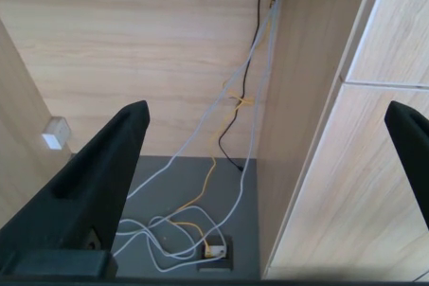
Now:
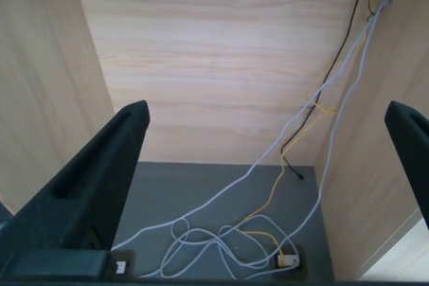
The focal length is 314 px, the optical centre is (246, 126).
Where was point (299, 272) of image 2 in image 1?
[226, 263]
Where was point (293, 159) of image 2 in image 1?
[232, 151]
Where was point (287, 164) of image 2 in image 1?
[225, 156]
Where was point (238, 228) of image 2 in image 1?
[169, 219]
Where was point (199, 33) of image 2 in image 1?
[110, 22]
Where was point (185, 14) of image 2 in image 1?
[91, 3]
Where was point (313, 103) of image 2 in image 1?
[240, 94]
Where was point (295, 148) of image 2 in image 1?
[234, 140]
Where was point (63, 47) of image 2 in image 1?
out of view
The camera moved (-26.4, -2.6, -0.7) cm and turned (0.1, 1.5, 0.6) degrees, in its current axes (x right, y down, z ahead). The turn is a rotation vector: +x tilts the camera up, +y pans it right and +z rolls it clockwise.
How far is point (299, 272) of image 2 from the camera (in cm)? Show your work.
In image 1: (226, 263)
Lens distortion: small
Without the rotation = (226, 263) rotated by (-0.1, -1.5, -0.6) degrees = (219, 264)
Shift in x = 219 - 299 = -80 px
Pixels from centre = 219 - 246 = -27 px
Depth = (focal length * move right - pixels from centre * move ahead) / shift = (314 * (-26.4) - (-27) * (-0.7)) / (-80) = (-8289.6 - 18.9) / (-80) = -8308.5 / (-80) = 103.9 cm
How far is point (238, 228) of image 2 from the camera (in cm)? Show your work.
In image 1: (169, 219)
Lens distortion: small
Without the rotation = (169, 219) rotated by (-0.1, -1.5, -0.6) degrees = (161, 221)
Shift in x = 161 - 238 = -77 px
Pixels from centre = 161 - 246 = -85 px
Depth = (focal length * move right - pixels from centre * move ahead) / shift = (314 * (-26.4) - (-85) * (-0.7)) / (-77) = (-8289.6 - 59.5) / (-77) = -8349.1 / (-77) = 108.4 cm
